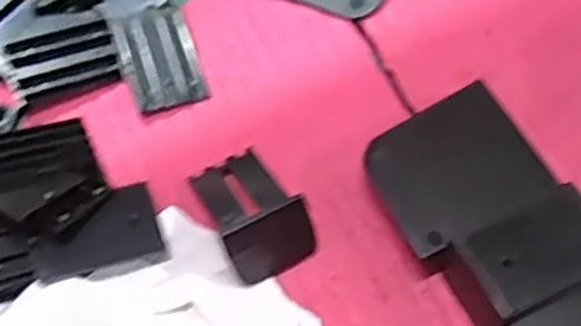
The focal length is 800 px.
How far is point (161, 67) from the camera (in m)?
0.38
